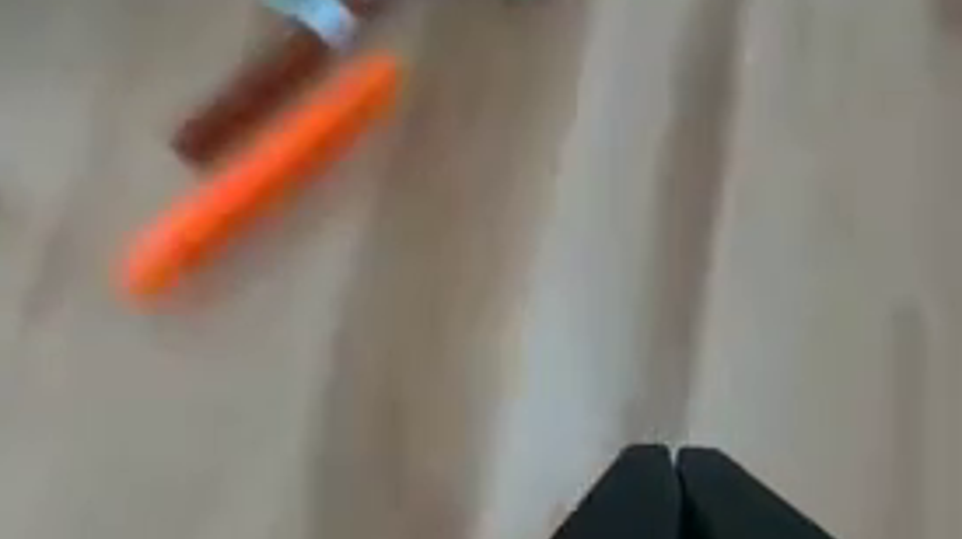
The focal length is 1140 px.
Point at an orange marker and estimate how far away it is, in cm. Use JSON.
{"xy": [334, 120], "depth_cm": 28.5}
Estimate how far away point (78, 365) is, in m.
0.257
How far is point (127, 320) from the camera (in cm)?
26.3
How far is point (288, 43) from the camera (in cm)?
29.7
